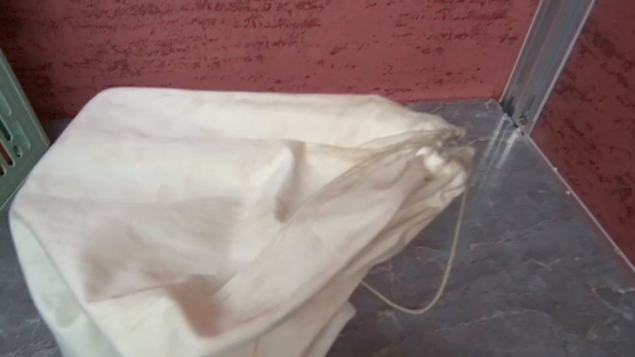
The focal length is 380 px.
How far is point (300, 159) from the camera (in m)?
0.179
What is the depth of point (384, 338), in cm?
24.6
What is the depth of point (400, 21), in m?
0.398
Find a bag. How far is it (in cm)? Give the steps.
Location: (207, 215)
Edges: (59, 139), (324, 355)
Size in pixels = sqrt((324 - 59)^2 + (355 - 139)^2) = 342 px
Real size: about 14.2 cm
Distance from the camera = focal length * real size / size in pixels = 380 * 14.2 / 342 = 15.8 cm
